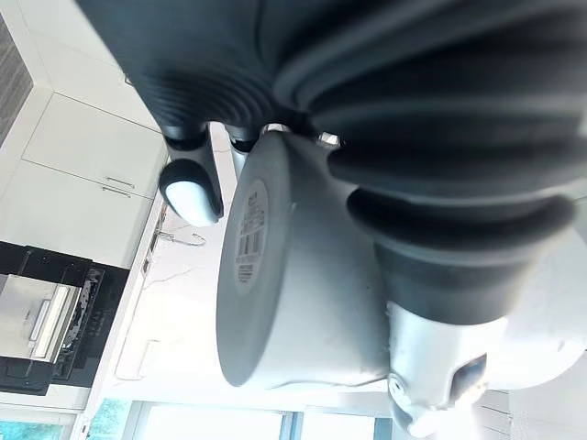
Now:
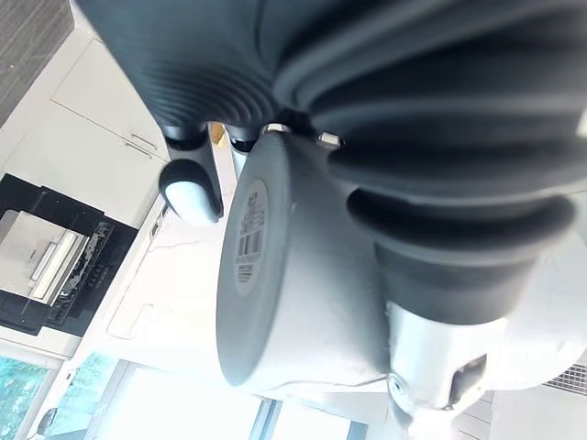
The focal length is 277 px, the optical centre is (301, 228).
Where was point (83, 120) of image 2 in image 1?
[55, 173]
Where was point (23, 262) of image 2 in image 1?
[19, 325]
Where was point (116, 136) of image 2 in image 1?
[92, 182]
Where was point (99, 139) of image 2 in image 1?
[75, 189]
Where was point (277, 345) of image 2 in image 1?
moved
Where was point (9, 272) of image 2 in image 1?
[5, 339]
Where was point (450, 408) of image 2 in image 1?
on the gripper
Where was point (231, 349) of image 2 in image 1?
on the gripper
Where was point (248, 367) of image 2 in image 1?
on the gripper
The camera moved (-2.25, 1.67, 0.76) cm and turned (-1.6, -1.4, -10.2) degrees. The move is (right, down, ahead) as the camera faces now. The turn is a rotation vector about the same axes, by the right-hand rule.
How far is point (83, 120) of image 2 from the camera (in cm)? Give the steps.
Match in image 1: (55, 173)
Lens distortion: small
Corrected for the turn = (55, 173) rotated by (1.6, 1.4, 10.2) degrees = (79, 124)
Shift in x = 79 − 83 = -4 px, too small to triangulate
Estimated depth ≈ 129.7 cm
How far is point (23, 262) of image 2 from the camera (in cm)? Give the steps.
Match in image 1: (19, 325)
Lens distortion: small
Corrected for the turn = (19, 325) rotated by (1.6, 1.4, 10.2) degrees = (23, 265)
Shift in y = 265 − 262 = 3 px, too small to triangulate
Estimated depth ≈ 95.9 cm
